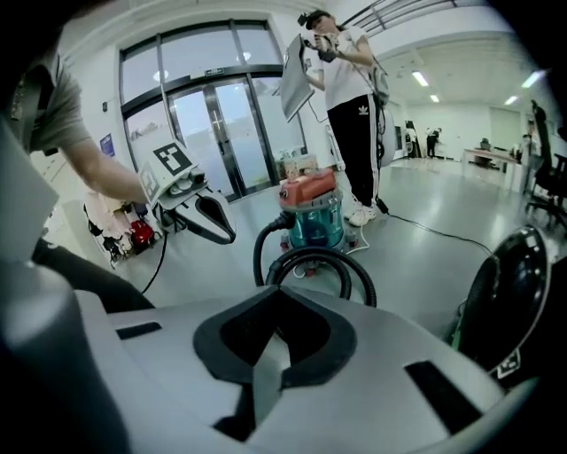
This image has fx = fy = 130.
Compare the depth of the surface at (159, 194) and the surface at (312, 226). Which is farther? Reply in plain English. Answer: Of the surface at (159, 194) and the surface at (312, 226), the one sitting further away is the surface at (312, 226).
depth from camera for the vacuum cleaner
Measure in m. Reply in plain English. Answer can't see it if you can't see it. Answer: The vacuum cleaner sits 0.6 meters from the camera.
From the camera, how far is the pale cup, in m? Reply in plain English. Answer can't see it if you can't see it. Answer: can't see it
